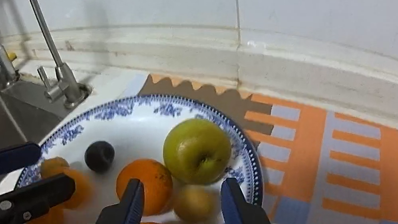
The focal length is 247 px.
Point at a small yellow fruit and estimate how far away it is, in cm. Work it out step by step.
Location: (194, 204)
Edges: (176, 196), (212, 213)
Apparent size = sqrt((212 - 176)**2 + (213 - 196)**2) = 40 px
Physical size ~ 2.7 cm
Distance = focal length * physical size / apparent size = 247 * 2.7 / 40 = 16.7 cm
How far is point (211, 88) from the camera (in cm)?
27.1
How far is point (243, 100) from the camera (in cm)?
25.0
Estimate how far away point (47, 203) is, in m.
0.12
